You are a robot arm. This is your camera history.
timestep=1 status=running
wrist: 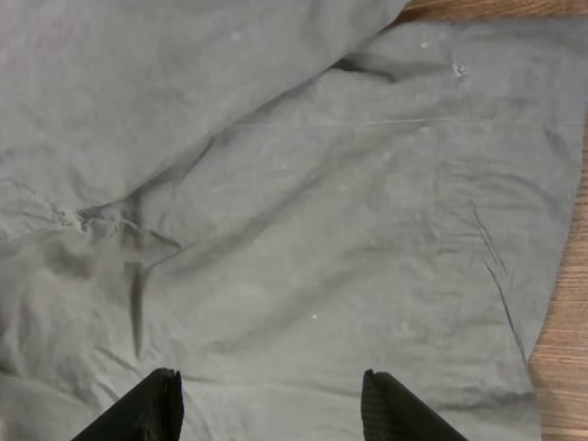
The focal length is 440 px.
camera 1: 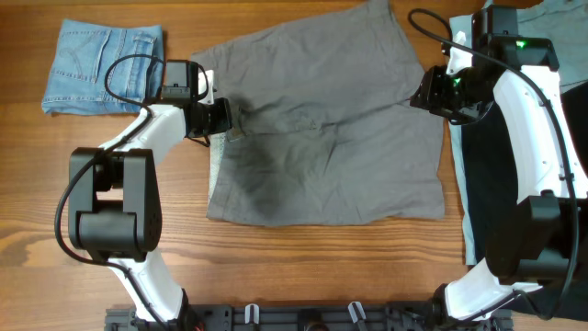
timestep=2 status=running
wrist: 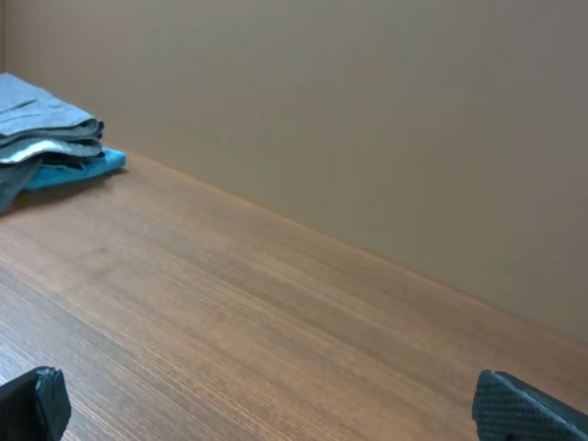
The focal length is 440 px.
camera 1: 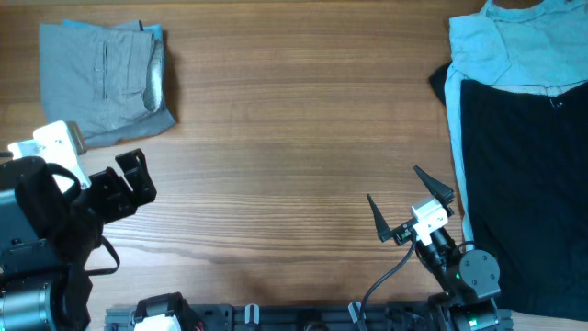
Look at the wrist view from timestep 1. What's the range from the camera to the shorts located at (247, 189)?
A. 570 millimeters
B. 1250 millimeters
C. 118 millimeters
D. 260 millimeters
D
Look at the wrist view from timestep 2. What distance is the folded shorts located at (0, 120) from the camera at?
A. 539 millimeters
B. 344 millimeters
A
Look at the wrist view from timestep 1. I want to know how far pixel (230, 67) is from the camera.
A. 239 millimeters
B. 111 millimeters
A
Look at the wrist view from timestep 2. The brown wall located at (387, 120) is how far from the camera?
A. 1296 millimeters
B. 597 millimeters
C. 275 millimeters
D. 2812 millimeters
B
